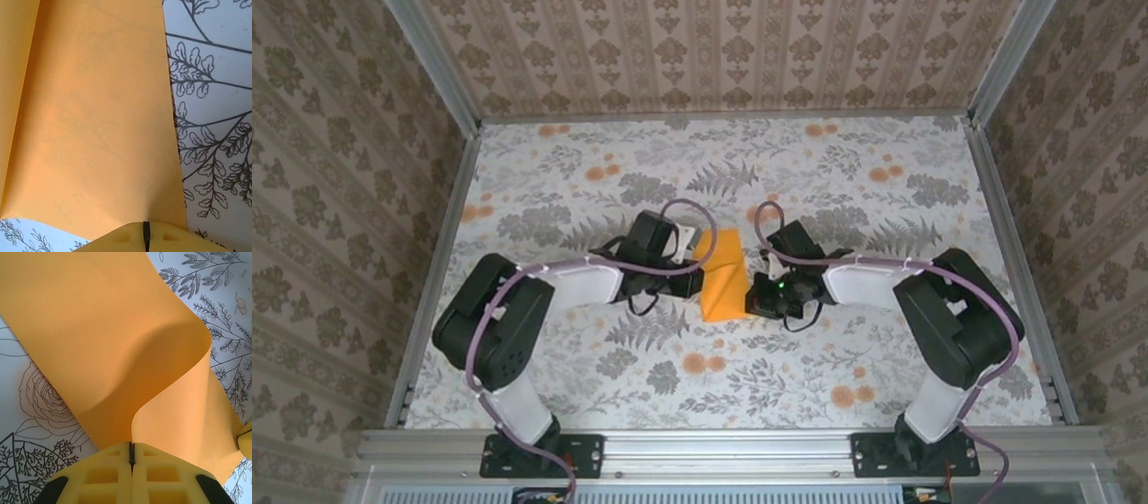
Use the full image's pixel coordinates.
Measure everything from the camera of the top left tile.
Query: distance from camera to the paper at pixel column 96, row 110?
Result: Roughly 92 millimeters from the viewpoint.
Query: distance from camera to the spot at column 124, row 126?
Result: Roughly 87 millimeters from the viewpoint.
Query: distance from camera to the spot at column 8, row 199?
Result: Roughly 143 millimeters from the viewpoint.
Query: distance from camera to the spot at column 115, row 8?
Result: Roughly 77 millimeters from the viewpoint.
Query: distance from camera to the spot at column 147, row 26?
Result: Roughly 73 millimeters from the viewpoint.
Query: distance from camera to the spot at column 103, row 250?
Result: Roughly 72 millimeters from the viewpoint.
